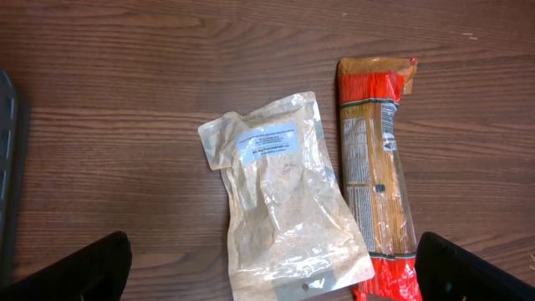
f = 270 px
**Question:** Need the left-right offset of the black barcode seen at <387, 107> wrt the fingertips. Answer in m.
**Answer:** Right: 0.136 m.

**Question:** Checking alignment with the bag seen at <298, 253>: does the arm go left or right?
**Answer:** Right.

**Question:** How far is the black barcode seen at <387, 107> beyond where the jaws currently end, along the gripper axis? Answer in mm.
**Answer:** 230 mm.

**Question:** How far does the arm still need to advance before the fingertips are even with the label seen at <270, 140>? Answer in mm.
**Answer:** 210 mm.

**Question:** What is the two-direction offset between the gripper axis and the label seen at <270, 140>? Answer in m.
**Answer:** Right: 0.002 m, down: 0.052 m.

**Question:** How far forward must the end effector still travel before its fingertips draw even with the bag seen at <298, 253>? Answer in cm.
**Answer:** 14.7 cm.

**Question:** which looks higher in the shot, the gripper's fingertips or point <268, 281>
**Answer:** The gripper's fingertips.

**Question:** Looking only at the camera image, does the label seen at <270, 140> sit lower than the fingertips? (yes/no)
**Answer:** No.

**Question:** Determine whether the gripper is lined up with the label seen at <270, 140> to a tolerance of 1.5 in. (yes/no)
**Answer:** No.

